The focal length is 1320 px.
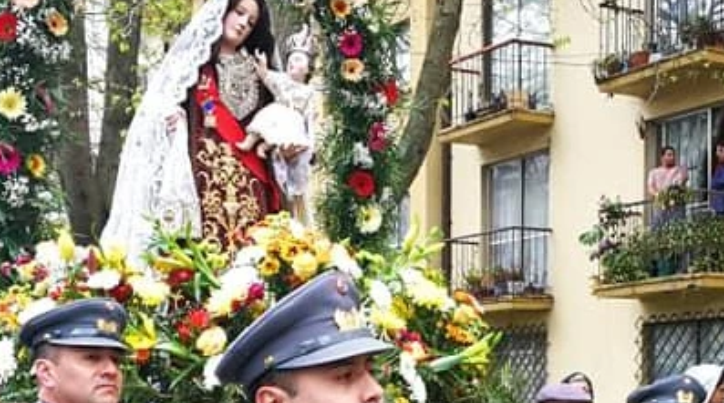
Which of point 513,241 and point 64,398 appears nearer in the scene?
point 64,398

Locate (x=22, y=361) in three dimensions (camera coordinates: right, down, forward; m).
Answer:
(-1.41, 0.67, 5.53)

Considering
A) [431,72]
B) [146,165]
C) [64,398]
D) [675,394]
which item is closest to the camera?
[64,398]

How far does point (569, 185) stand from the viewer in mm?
19272

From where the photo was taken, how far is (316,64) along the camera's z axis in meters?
7.31

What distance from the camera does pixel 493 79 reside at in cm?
2076

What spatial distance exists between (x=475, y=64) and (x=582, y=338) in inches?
193

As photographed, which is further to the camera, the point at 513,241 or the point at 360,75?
the point at 513,241

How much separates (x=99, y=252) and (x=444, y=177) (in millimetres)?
17822

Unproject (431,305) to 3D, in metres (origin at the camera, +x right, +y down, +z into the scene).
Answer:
(0.27, 0.41, 5.12)

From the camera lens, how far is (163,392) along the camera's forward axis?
4913mm

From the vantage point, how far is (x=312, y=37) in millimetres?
7129

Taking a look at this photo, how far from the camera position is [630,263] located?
17.2 meters

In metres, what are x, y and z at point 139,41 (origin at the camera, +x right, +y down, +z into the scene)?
(-2.08, -1.50, 12.65)

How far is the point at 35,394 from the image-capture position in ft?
18.7

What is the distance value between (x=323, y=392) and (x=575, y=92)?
17.3 meters

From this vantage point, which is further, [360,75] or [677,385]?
[360,75]

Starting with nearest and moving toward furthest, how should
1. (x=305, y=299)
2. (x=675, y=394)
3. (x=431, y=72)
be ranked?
1. (x=305, y=299)
2. (x=675, y=394)
3. (x=431, y=72)

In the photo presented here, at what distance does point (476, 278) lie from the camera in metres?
20.5

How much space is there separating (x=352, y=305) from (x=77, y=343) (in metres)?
1.39

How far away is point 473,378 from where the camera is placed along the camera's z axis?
5344 millimetres

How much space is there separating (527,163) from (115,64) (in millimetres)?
9529

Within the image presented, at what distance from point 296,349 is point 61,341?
148cm
